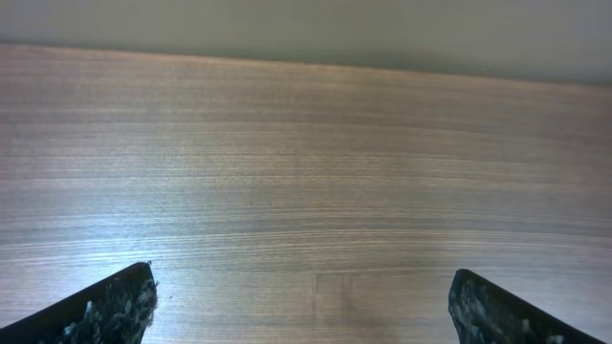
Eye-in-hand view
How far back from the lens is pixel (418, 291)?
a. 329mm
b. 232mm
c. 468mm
a
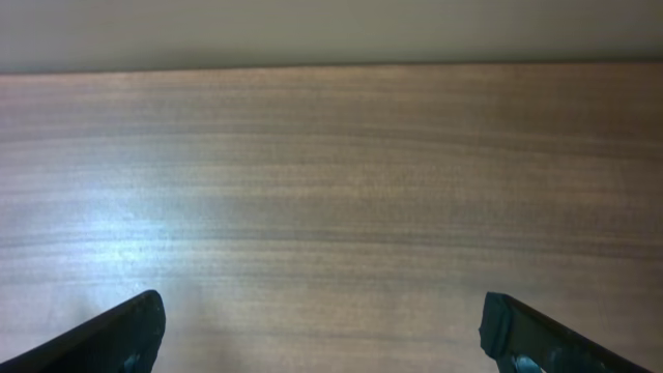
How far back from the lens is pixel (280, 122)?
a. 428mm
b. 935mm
a
